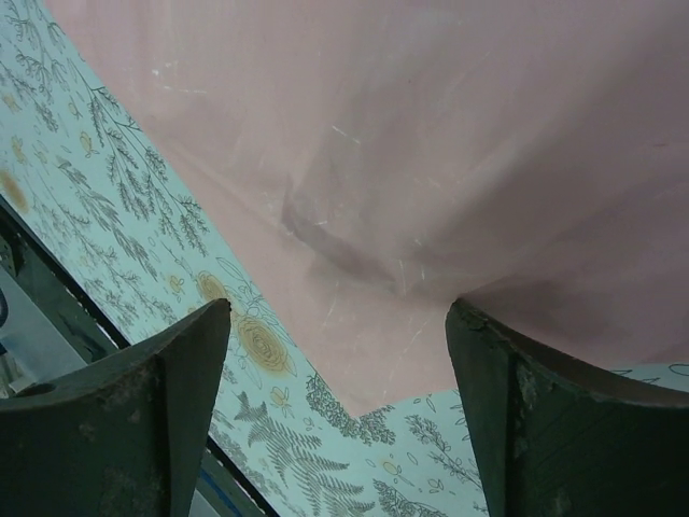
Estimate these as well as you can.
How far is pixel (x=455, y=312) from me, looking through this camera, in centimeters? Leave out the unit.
14

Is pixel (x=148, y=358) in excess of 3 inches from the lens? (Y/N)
Y

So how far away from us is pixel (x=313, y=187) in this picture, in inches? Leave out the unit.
6

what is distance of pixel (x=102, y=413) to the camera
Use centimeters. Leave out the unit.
7

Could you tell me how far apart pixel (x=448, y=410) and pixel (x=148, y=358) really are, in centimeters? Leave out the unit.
13

